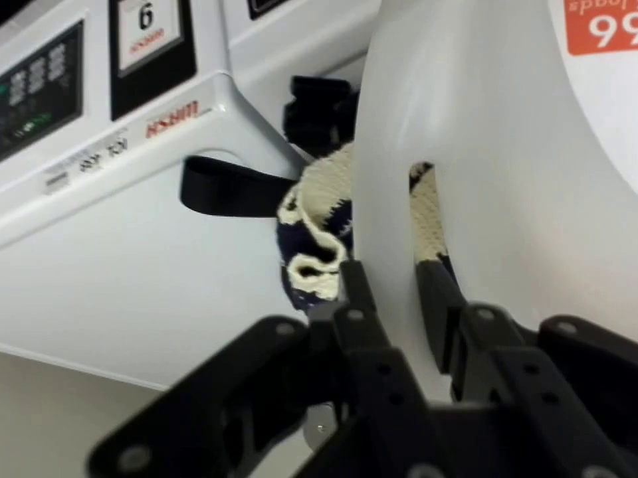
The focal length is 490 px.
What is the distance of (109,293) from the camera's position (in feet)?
2.394

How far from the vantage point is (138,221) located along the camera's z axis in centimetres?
57.0

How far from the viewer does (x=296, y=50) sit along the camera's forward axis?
0.372 meters

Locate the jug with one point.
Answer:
[523,200]

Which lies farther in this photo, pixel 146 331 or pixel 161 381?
pixel 161 381

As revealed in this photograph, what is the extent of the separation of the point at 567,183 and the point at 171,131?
0.339 metres

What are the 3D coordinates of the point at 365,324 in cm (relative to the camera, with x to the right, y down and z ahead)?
(1.2, 2.2, 12.4)

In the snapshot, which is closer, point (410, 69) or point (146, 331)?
point (410, 69)

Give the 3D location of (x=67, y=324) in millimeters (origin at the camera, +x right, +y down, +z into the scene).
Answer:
(-436, 149, 829)

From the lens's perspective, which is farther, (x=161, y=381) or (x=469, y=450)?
(x=161, y=381)

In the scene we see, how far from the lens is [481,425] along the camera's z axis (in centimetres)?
9.2

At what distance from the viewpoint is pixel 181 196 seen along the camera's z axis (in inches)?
18.70

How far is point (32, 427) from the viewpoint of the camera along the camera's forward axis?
92.8 centimetres

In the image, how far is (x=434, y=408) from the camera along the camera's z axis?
0.316 ft

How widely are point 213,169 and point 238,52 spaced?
0.371 feet

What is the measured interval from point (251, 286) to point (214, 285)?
0.056 meters

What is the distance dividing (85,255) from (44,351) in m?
0.431

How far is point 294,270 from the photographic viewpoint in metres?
0.456
